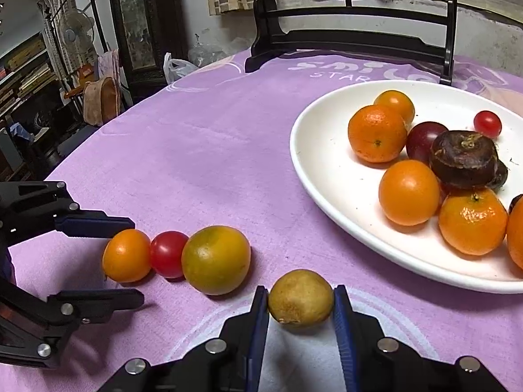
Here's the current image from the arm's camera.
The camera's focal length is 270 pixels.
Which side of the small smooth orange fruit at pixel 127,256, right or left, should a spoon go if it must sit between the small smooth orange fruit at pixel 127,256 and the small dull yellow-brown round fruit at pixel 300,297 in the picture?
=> right
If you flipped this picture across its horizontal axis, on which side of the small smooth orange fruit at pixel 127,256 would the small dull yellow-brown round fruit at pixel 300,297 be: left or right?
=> right
